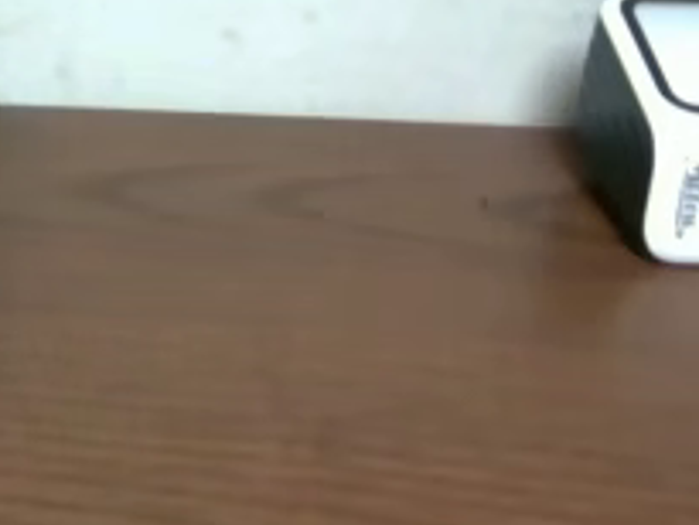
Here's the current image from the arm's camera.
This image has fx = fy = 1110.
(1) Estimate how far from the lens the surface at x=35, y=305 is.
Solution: approx. 431 millimetres
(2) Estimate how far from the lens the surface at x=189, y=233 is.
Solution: approx. 496 millimetres
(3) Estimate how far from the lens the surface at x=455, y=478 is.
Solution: approx. 380 millimetres
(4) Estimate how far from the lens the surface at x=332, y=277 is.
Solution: approx. 480 millimetres
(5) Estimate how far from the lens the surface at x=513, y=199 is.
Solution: approx. 566 millimetres
